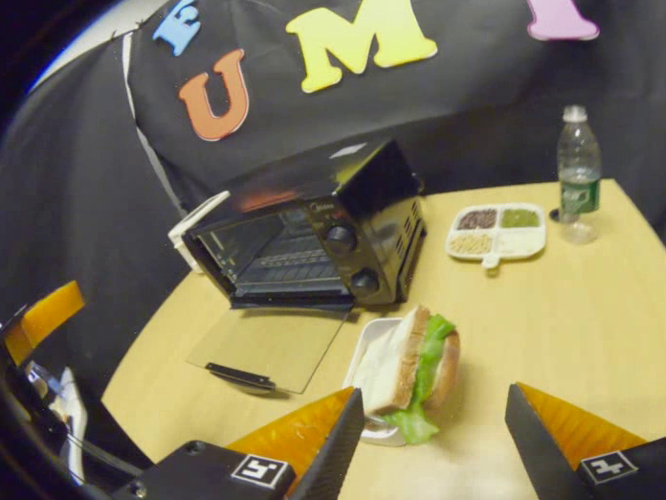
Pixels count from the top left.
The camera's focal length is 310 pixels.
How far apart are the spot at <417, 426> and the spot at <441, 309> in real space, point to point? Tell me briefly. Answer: Close to 8.4 inches.
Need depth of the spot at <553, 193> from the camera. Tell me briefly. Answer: About 18.2 inches.
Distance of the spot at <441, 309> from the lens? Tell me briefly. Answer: The depth is 14.2 inches.
